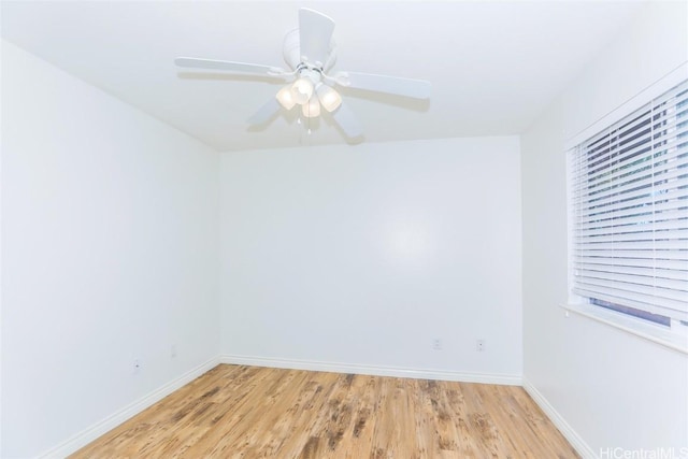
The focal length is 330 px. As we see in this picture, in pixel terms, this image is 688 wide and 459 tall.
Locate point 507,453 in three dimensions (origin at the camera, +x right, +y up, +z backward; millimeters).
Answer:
(1060, -1446, -2115)

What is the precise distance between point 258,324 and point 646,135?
11.6 feet

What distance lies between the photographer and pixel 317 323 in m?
3.53

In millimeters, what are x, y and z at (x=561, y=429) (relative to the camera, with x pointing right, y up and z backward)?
(1529, -1404, -2297)

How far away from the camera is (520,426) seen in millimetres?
2420

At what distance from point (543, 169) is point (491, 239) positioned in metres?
0.82

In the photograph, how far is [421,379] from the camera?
10.7 feet

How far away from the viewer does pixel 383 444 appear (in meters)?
2.21

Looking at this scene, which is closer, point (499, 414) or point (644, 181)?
point (644, 181)

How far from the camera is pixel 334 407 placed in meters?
2.70

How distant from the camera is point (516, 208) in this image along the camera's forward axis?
10.5 ft

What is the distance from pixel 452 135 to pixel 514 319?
6.24 ft

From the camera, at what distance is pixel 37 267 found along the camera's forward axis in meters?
1.93

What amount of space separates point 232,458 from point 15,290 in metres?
1.60

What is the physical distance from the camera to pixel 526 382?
119 inches

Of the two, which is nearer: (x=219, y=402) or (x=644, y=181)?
(x=644, y=181)

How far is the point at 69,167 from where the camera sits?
2.14 m

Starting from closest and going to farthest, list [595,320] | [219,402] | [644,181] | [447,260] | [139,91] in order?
1. [644,181]
2. [595,320]
3. [139,91]
4. [219,402]
5. [447,260]

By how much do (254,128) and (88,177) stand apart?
1.36 meters

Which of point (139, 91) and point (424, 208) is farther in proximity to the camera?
point (424, 208)

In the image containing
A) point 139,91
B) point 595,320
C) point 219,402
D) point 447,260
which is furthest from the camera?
point 447,260

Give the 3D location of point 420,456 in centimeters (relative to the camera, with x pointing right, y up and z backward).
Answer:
(49, -145, -209)

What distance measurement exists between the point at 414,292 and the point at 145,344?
2.47 meters
